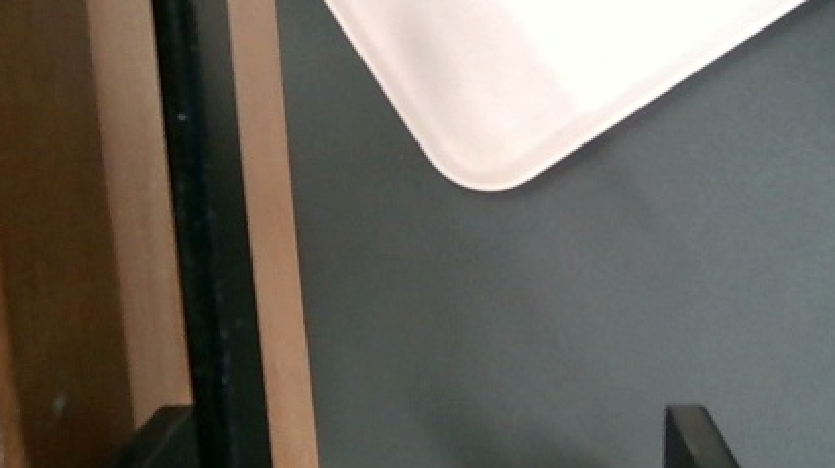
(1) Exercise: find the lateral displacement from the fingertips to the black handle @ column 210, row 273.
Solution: Probably 0.031 m to the left.
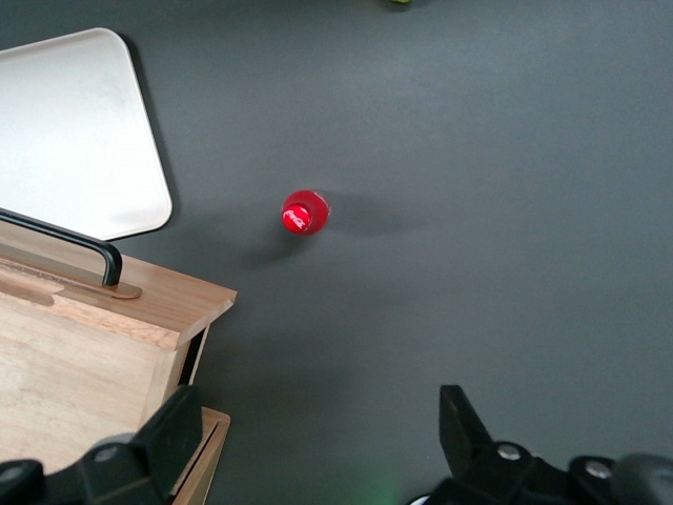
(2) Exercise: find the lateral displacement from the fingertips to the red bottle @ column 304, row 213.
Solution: Probably 0.028 m to the left.
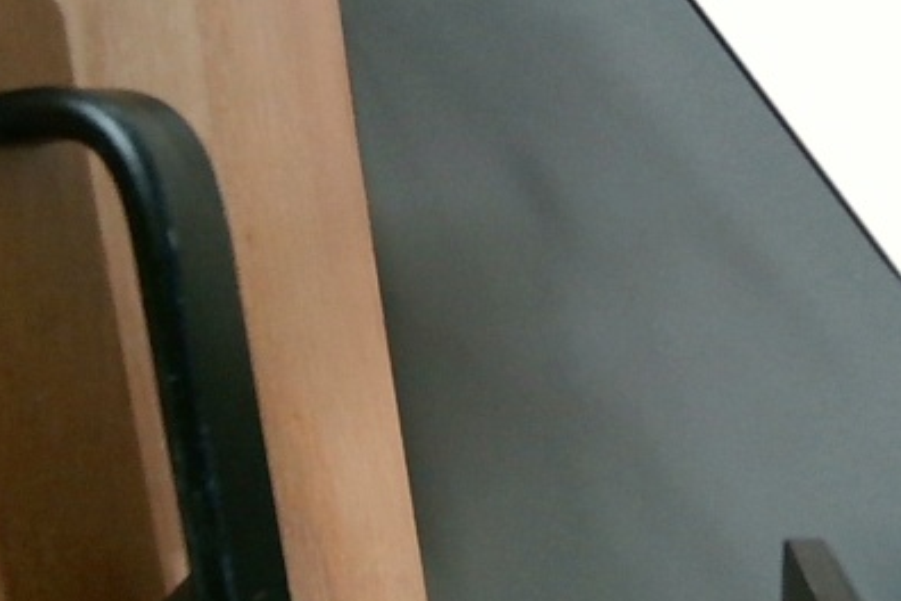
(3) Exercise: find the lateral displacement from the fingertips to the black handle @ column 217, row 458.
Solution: Probably 0.037 m to the left.
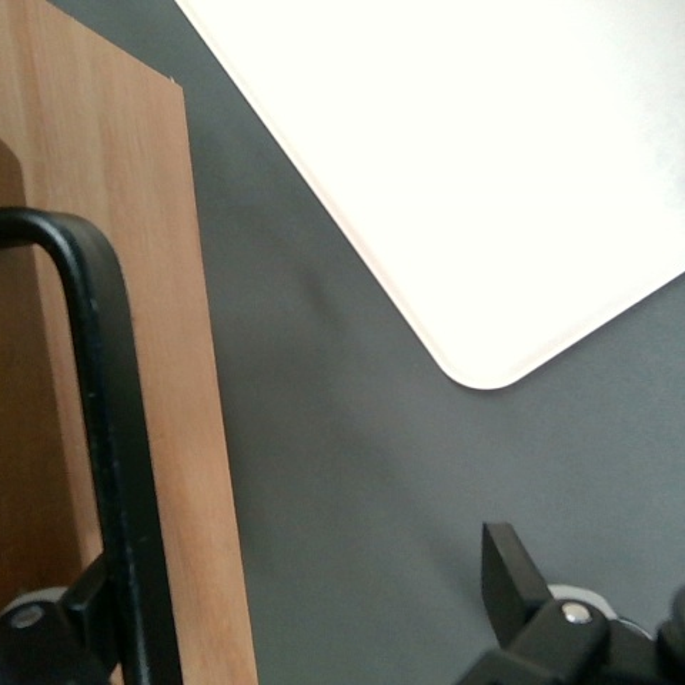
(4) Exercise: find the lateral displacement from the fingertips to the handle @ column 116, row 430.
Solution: Probably 0.039 m to the left.
